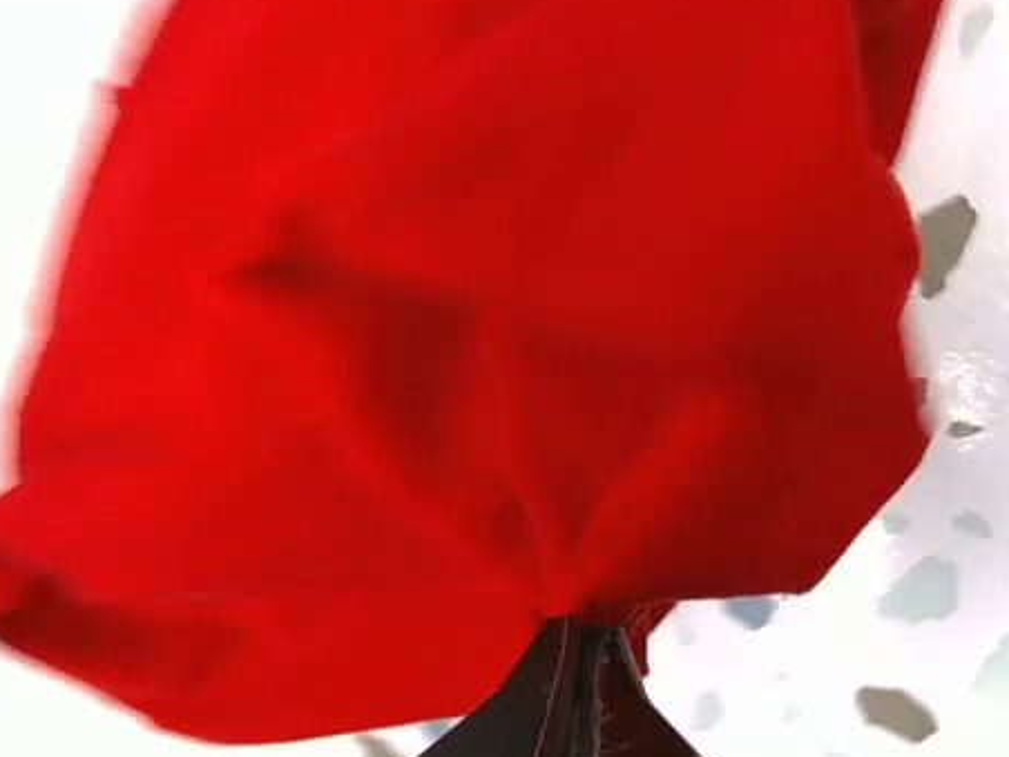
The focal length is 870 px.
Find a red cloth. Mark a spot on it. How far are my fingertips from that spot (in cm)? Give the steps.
Where the fingertips would meet: at (584, 635), depth ≈ 14.8 cm
Red cloth: at (487, 271), depth ≈ 17.8 cm
Forward = object depth − fingertip depth = 17.8 − 14.8 = 3.0 cm
Right of the fingertips ≈ -2.1 cm
Down from the fingertips ≈ -6.9 cm
Straight-line distance = √(forward² + right² + down²) = √(3.0² + (-2.1)² + (-6.9)²) = 7.8 cm
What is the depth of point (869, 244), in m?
0.164
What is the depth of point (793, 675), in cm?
21.2
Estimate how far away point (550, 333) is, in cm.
18.0
